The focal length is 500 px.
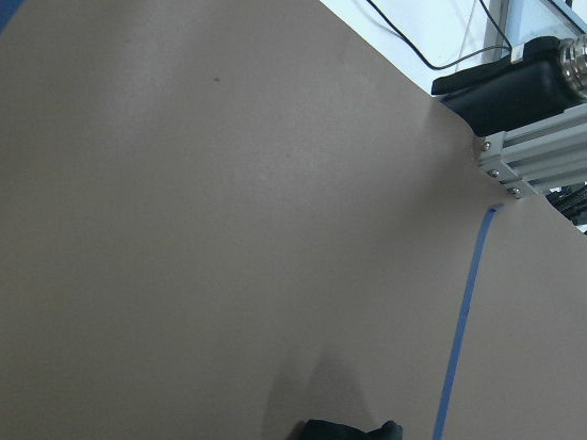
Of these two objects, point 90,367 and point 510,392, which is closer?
point 90,367

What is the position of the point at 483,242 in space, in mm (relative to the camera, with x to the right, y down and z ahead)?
(174, 21, 462)

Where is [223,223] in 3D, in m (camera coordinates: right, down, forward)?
(-0.046, 0.002, 0.322)

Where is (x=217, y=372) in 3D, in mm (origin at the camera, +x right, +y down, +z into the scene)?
(-47, 94, 303)

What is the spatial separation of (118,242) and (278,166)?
0.12 m

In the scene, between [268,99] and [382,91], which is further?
[382,91]

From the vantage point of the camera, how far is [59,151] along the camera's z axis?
0.27 m

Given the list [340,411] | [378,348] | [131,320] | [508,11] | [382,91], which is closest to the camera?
[131,320]

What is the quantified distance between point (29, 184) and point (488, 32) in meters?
0.65

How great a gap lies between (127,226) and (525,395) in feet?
1.27

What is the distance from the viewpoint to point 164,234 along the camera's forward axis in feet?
0.98

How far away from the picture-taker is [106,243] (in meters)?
0.28

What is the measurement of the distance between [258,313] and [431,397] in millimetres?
169

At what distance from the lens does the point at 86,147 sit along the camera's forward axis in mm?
283

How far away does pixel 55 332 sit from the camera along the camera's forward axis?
25.8 cm

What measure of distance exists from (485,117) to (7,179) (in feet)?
1.34

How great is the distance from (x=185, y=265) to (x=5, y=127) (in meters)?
0.12

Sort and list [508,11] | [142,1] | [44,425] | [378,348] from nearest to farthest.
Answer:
1. [44,425]
2. [142,1]
3. [378,348]
4. [508,11]

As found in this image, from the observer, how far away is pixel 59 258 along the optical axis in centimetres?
26.5

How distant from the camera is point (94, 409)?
0.858ft

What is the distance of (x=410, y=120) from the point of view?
0.43 m

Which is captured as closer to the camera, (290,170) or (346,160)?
(290,170)

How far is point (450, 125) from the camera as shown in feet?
1.51
